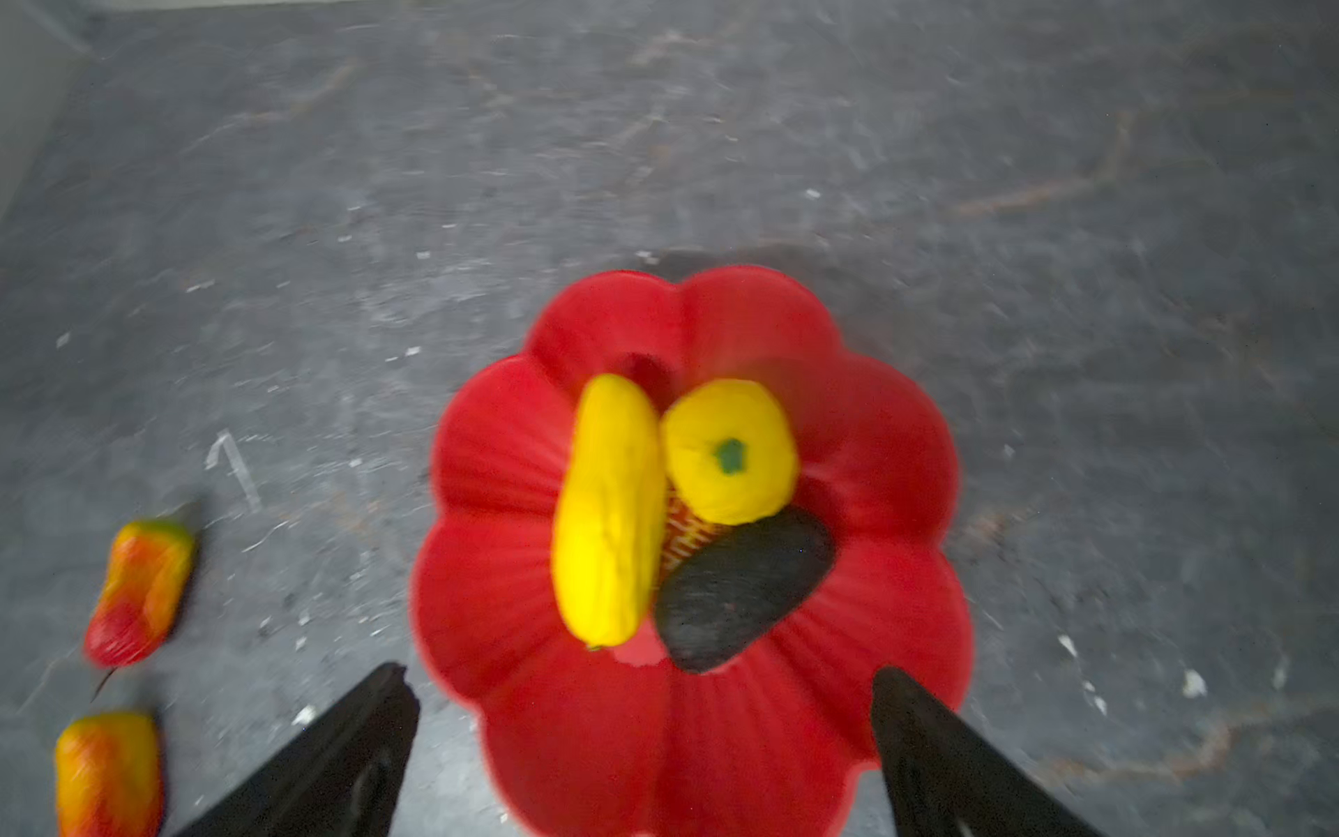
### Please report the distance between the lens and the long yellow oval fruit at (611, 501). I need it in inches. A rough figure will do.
About 8 inches

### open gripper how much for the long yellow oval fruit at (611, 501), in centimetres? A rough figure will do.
About 5 centimetres

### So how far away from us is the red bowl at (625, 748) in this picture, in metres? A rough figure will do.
About 0.21 metres

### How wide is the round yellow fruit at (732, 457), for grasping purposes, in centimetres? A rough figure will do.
About 6 centimetres

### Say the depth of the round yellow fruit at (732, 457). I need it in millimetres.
About 196 millimetres

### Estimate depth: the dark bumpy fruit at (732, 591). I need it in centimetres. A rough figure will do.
About 20 centimetres

